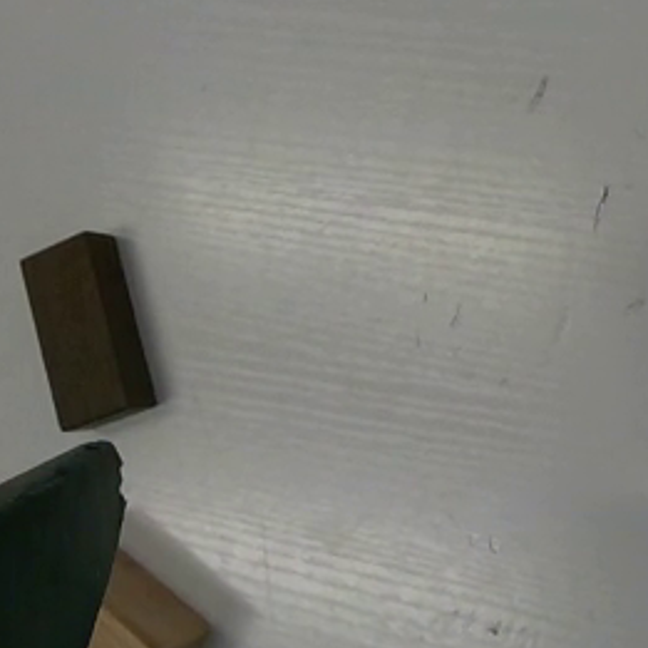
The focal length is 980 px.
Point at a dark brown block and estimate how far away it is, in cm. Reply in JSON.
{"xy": [78, 291], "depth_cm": 31.2}
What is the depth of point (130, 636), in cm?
28.6
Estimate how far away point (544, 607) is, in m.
0.271
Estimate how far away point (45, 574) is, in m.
0.122
